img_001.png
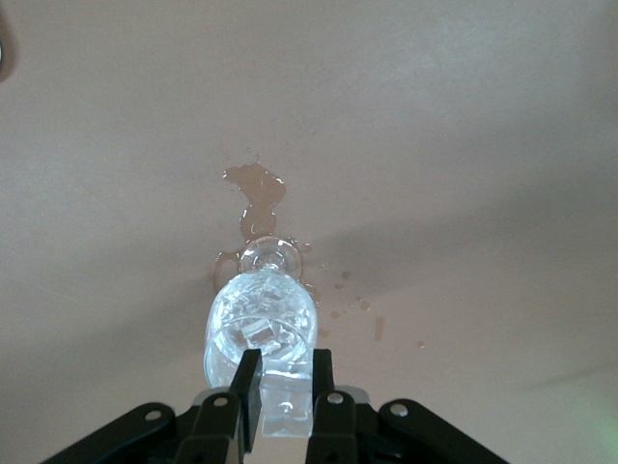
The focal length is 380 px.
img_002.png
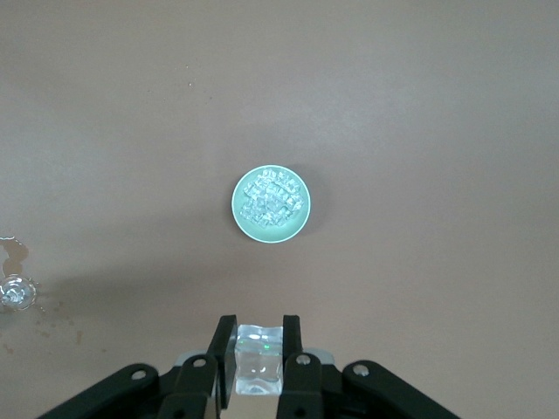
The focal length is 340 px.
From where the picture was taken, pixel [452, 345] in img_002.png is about 68.1 centimeters away.
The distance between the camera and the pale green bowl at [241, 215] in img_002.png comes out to 60.1 centimeters.
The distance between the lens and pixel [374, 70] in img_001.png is 37.4 centimeters.
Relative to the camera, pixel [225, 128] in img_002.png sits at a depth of 60.9 centimeters.
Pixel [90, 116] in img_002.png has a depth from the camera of 60.3 centimeters.
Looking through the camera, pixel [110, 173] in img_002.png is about 61.9 centimeters away.
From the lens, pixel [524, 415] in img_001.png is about 47.3 centimeters away.
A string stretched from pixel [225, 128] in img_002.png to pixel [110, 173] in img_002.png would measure 22.9 centimeters.
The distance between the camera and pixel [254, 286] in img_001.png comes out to 26.7 centimeters.
